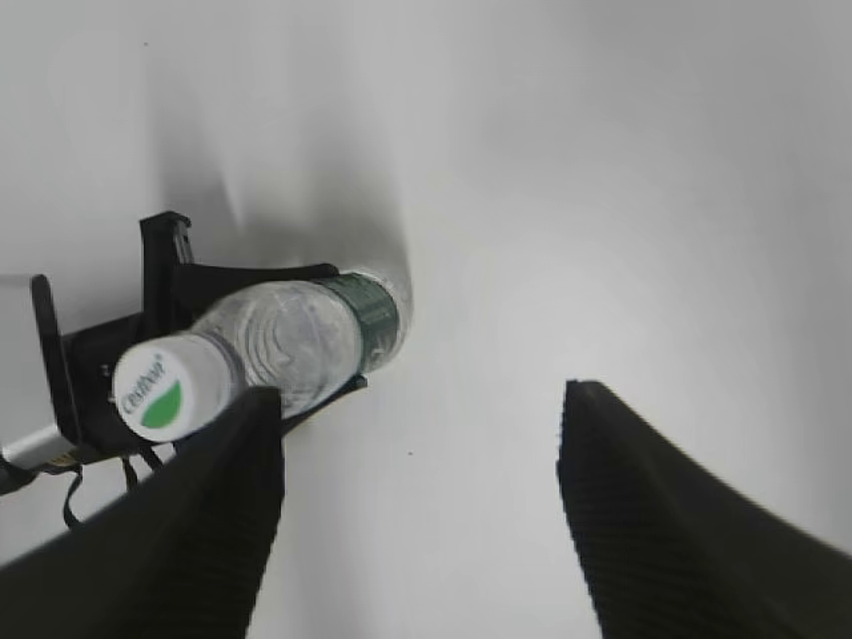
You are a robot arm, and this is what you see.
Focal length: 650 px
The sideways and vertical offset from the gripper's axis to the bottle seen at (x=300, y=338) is 0.05 m to the left and 0.05 m down.
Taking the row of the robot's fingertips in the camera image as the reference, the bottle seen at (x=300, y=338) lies above it.
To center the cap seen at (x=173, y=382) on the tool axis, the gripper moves 0.07 m to the left and 0.03 m down.
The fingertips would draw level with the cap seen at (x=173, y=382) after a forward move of 0.07 m.
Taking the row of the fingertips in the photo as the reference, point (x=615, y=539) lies below it.
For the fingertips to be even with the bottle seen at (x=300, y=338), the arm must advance 0.13 m.
